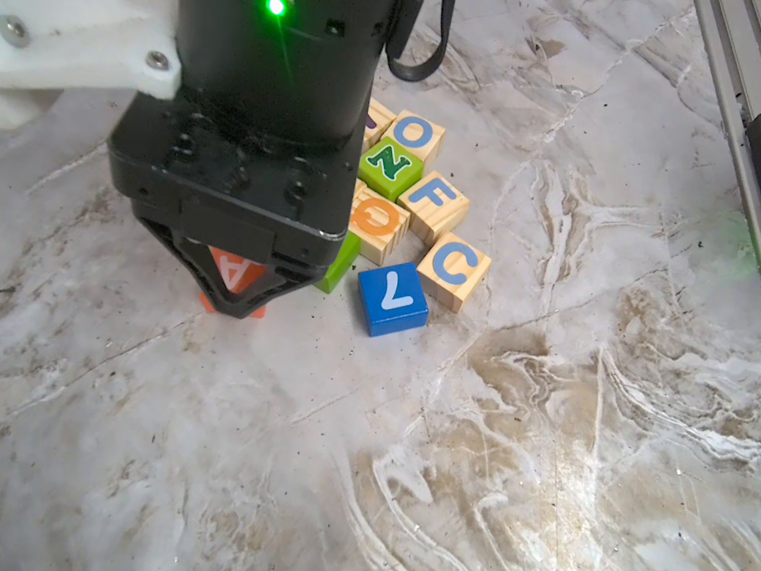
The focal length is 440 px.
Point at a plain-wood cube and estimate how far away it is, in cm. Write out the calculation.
Location: (379, 220)
Opposite edges: (360, 251), (392, 203)
Span in the image = sqrt((392 - 360)**2 + (251 - 203)**2) = 58 px
Actual span ~ 3.1 cm
Distance = focal length * actual span / span in the image = 440 * 3.1 / 58 = 23.5 cm
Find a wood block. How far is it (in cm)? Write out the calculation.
Location: (436, 203)
Opposite edges: (410, 226), (455, 189)
Span in the image = sqrt((455 - 410)**2 + (226 - 189)**2) = 58 px
Actual span ~ 3.3 cm
Distance = focal length * actual span / span in the image = 440 * 3.3 / 58 = 25.0 cm
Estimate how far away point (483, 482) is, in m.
0.204
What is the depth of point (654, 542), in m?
0.199
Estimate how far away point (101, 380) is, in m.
0.209
